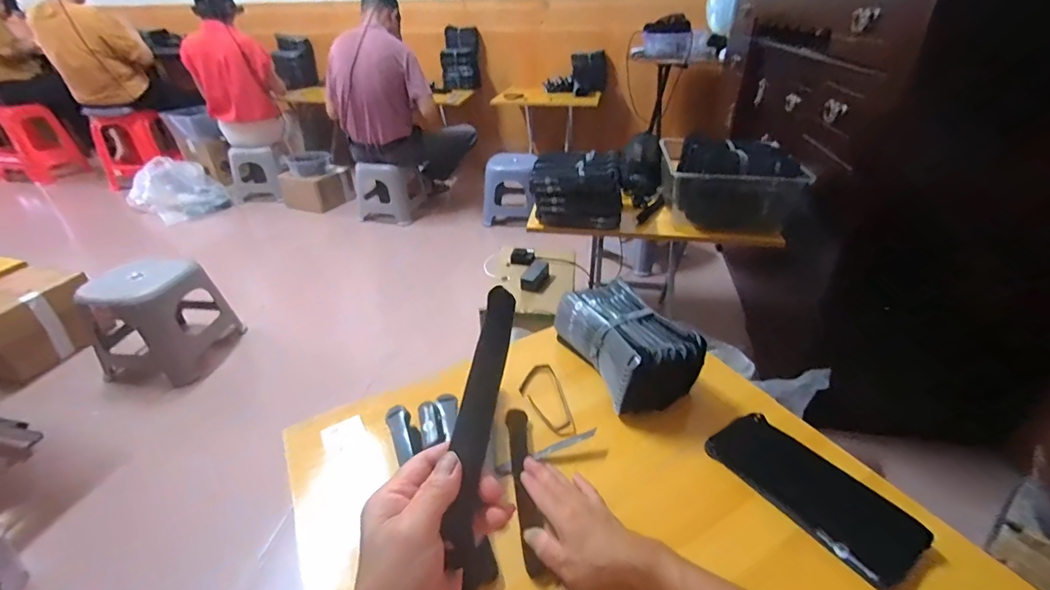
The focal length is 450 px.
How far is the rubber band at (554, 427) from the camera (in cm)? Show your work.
Edge pixels: (530, 369), (575, 433)
Real size ≈ 11.0 cm
Apparent size = sqrt((575 - 530)^2 + (433 - 369)^2) = 78 px
Distance from the camera = focal length * real size / apparent size = 450 * 11.0 / 78 = 63.5 cm
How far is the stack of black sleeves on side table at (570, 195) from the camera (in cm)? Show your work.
Edge pixels: (529, 189), (621, 189)
Real size ≈ 22.3 cm
Apparent size = 621 - 529 = 92 px
Distance from the camera = focal length * real size / apparent size = 450 * 22.3 / 92 = 109.1 cm
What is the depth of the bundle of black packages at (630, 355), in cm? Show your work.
Edge pixels: (571, 291), (665, 409)
Real size ≈ 21.9 cm
Apparent size = sqrt((665 - 571)^2 + (409 - 291)^2) = 151 px
Distance from the camera = focal length * real size / apparent size = 450 * 21.9 / 151 = 65.3 cm
